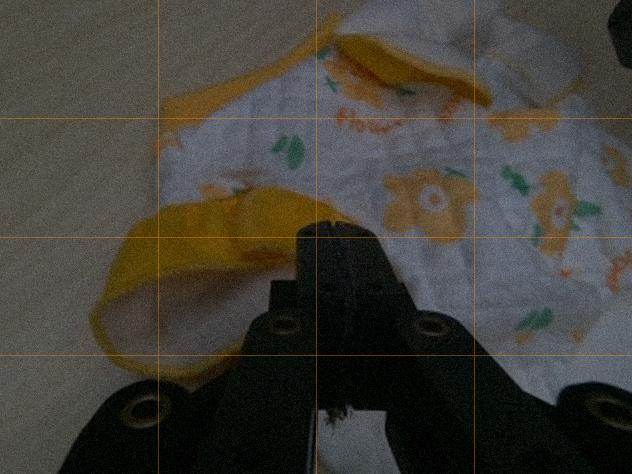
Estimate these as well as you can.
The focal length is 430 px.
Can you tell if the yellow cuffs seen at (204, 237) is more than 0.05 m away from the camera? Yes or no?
Yes.
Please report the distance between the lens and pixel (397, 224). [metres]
About 0.133 m.
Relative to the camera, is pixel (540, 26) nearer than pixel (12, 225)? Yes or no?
No.
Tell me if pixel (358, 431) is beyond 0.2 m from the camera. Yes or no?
No.
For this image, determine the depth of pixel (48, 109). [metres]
About 0.173 m.
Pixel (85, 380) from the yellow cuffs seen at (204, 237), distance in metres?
About 0.065 m.
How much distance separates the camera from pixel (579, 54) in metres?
About 0.240 m.
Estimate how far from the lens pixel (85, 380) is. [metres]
About 0.133 m.
